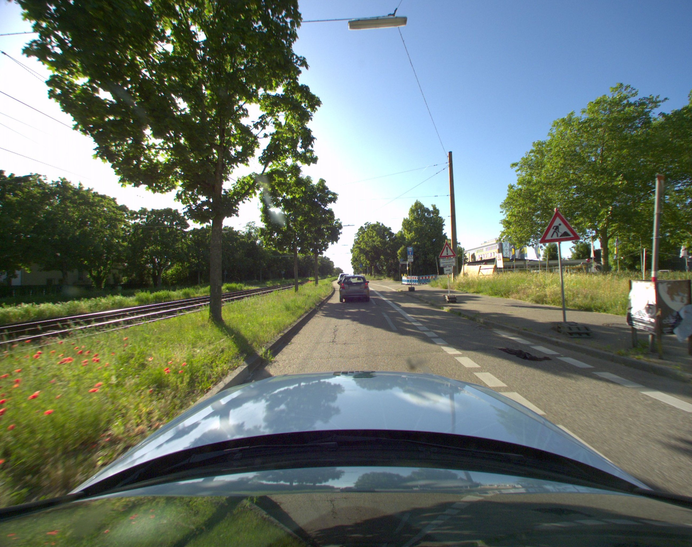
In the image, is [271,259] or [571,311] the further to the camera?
[271,259]

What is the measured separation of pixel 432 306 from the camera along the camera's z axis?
12277 mm

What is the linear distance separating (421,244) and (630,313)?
37.9m

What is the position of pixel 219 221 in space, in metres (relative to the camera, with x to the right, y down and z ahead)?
(-3.61, -1.37, 7.13)

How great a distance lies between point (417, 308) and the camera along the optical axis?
38.4ft

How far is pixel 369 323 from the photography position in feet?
26.5

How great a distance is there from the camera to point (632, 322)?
4677mm

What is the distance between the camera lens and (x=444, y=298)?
42.3 feet

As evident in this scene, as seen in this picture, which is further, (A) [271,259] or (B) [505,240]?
(A) [271,259]

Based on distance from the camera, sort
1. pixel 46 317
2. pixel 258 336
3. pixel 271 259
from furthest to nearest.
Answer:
pixel 271 259 > pixel 46 317 > pixel 258 336

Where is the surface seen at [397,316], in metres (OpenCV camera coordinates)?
(1.69, 1.57, 9.30)

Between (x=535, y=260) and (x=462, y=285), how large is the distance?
40.9 meters

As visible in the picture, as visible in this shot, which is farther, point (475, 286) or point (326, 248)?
point (326, 248)

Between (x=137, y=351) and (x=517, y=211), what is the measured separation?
28.9 m

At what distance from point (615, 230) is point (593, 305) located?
656 inches

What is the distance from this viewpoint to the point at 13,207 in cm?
2372

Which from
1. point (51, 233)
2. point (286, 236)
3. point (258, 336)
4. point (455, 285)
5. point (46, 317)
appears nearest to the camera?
point (258, 336)

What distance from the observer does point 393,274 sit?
51787mm

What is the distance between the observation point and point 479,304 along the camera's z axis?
36.5ft

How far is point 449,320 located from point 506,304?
4004mm

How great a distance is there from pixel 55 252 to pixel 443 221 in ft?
161

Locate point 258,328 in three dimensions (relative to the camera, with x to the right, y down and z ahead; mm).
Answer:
(-2156, 1293, 6026)

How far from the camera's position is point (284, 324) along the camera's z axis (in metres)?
6.98
